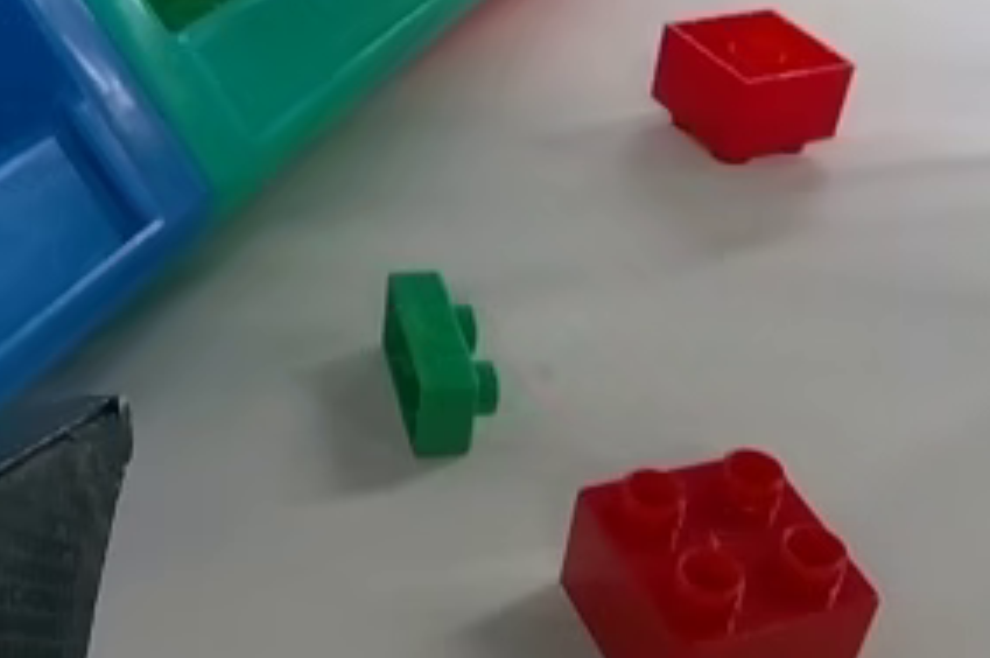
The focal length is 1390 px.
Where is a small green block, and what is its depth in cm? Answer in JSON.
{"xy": [442, 386], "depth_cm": 21.6}
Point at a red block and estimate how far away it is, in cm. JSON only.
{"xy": [729, 607], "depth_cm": 17.3}
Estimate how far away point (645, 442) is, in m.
0.230
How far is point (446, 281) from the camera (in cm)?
26.2
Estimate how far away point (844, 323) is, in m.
0.262
